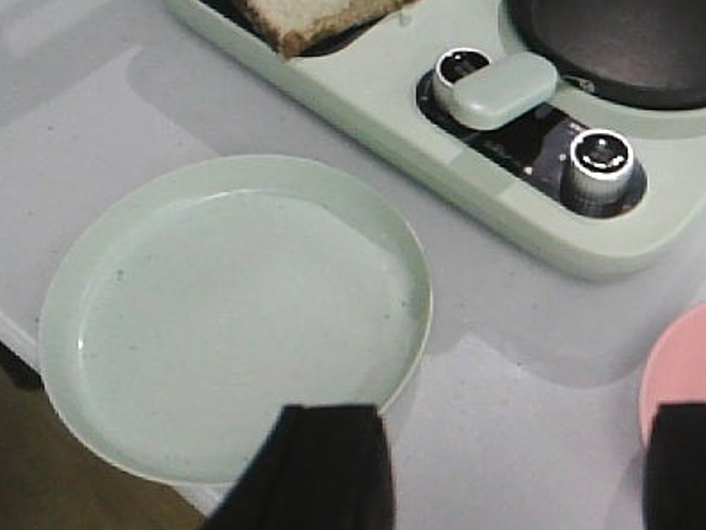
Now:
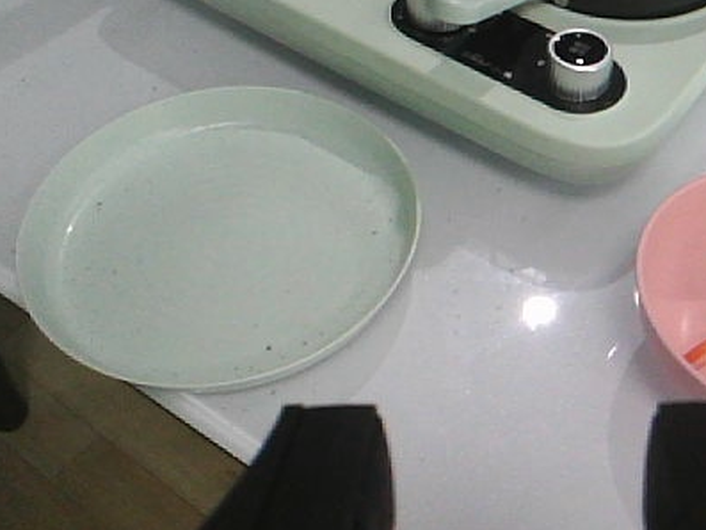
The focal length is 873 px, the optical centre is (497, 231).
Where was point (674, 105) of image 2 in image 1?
[692, 213]
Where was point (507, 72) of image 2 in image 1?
[527, 166]
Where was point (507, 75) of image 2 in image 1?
[527, 171]
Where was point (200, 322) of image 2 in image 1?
[213, 407]
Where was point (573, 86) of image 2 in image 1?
[592, 189]
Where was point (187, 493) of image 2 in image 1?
hidden
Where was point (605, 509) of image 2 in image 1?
out of view
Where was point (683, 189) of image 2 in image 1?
[693, 312]
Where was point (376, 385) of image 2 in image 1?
hidden
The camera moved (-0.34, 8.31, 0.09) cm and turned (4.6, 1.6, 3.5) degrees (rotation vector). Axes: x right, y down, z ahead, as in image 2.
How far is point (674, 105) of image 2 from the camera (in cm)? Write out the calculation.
Match in image 1: (692, 213)
Lens distortion: small
Without the rotation = (692, 213) rotated by (-4.6, -1.6, -3.5) degrees = (667, 272)
Disparity in y = 272 − 105 = 167 px
Pixels from centre = 272 − 231 = 41 px
Depth = (focal length × move down − pixels from centre × move ahead) / disparity = (873 × 8.31 − 41 × 0.09) / 167 = (7254.63 − 3.69) / 167 = 7250.94 / 167 = 43.4 cm
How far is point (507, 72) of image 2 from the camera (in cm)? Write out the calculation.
Match in image 1: (527, 166)
Lens distortion: small
Without the rotation = (527, 166) rotated by (-4.6, -1.6, -3.5) degrees = (501, 235)
Disparity in y = 235 − 72 = 163 px
Pixels from centre = 235 − 231 = 4 px
Depth = (focal length × move down − pixels from centre × move ahead) / disparity = (873 × 8.31 − 4 × 0.09) / 163 = (7254.63 − 0.36) / 163 = 7254.27 / 163 = 44.5 cm
